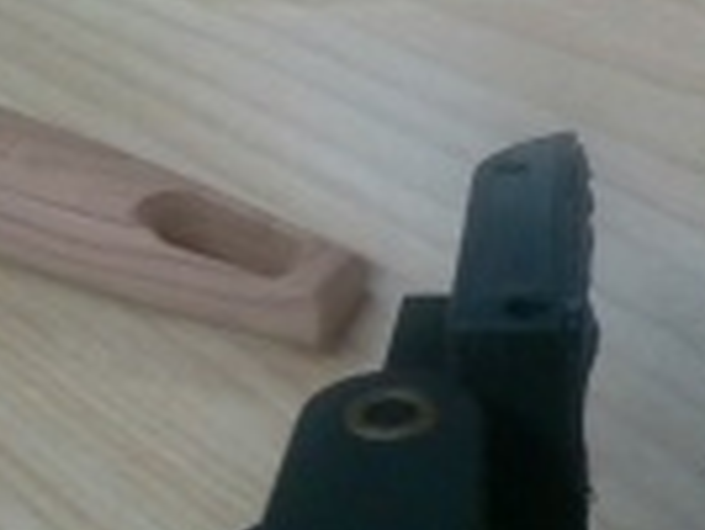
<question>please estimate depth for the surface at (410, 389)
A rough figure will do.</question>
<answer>Depth: 8 cm.</answer>
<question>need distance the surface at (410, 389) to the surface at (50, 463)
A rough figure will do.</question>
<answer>It's about 10 cm.</answer>
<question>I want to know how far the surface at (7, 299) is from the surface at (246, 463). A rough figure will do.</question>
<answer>Approximately 5 cm.</answer>
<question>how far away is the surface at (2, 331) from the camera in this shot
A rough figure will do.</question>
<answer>Looks like 18 cm.</answer>
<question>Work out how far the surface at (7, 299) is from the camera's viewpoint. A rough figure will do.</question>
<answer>Estimated at 18 cm.</answer>
